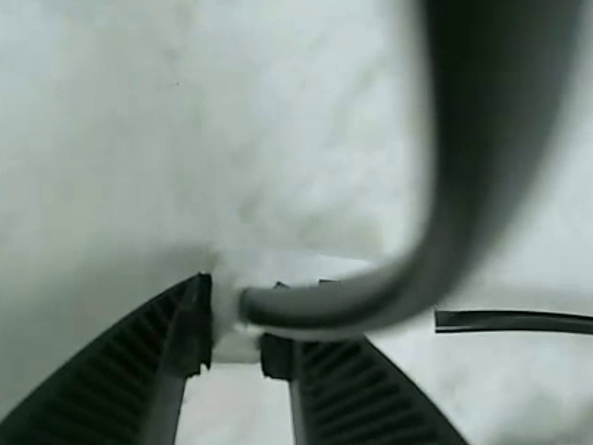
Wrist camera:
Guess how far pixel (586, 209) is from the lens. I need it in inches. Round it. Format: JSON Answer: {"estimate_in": 7}
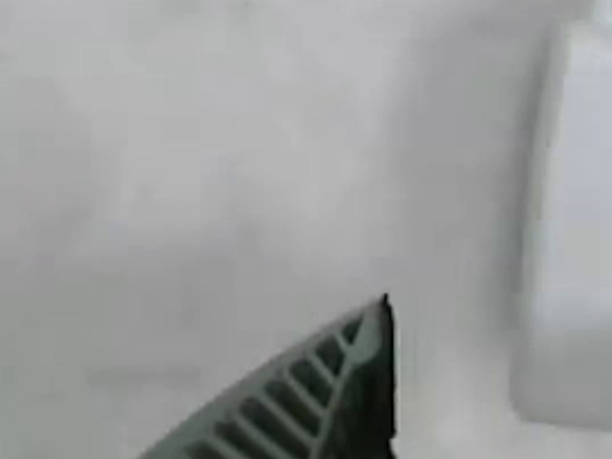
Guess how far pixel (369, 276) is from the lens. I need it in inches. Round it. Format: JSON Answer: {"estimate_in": 6}
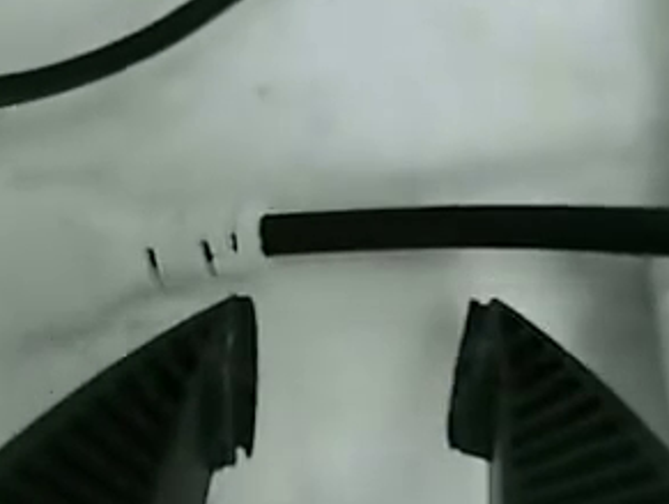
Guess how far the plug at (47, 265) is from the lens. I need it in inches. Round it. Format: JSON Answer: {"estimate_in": 5}
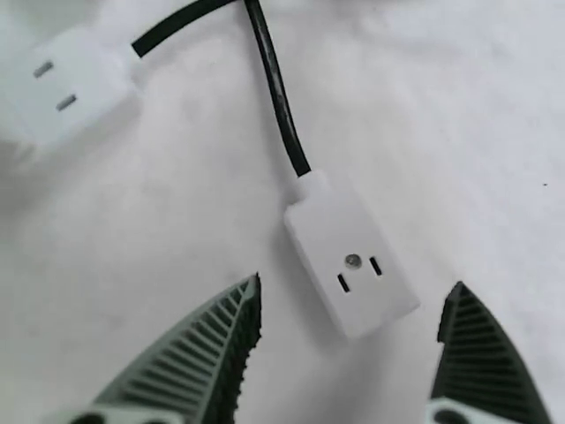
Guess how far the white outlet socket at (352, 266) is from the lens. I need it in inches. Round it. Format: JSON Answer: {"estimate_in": 5}
